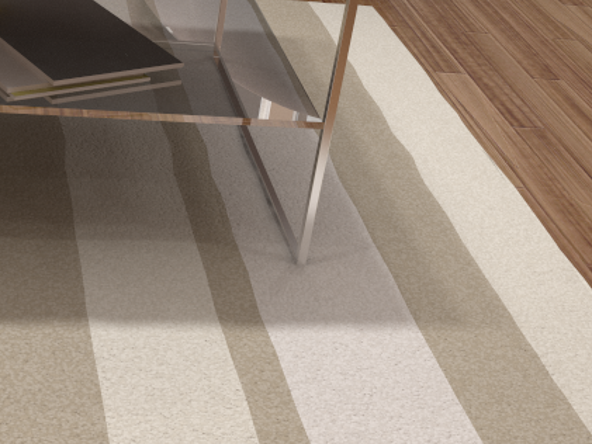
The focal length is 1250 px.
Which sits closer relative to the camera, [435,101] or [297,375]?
[297,375]

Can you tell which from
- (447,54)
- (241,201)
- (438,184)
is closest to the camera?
(241,201)

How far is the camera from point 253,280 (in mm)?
2026

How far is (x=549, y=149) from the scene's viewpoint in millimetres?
2702

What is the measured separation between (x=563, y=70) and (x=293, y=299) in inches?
56.1

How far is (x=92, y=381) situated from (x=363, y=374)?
1.31 ft

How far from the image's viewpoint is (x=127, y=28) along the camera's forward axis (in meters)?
2.12

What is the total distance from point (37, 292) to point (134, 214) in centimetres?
30

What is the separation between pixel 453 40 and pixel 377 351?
1.48m

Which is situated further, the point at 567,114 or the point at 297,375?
the point at 567,114

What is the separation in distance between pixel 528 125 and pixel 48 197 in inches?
45.7

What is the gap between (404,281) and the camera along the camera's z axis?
82.6 inches

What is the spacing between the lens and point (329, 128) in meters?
1.97

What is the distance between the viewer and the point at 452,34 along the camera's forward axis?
324cm

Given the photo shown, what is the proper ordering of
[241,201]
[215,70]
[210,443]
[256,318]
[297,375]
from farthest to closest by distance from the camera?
[241,201]
[215,70]
[256,318]
[297,375]
[210,443]

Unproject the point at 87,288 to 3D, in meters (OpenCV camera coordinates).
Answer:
(-0.32, 0.10, 1.92)

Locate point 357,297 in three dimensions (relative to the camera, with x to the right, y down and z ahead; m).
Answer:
(0.10, 0.12, 2.03)

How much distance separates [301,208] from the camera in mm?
2271

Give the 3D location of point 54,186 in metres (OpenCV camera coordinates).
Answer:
(-0.43, -0.06, 2.19)

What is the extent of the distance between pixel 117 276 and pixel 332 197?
1.69 ft

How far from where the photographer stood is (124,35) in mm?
2092

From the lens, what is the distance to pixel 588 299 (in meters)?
2.15

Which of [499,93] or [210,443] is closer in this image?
[210,443]
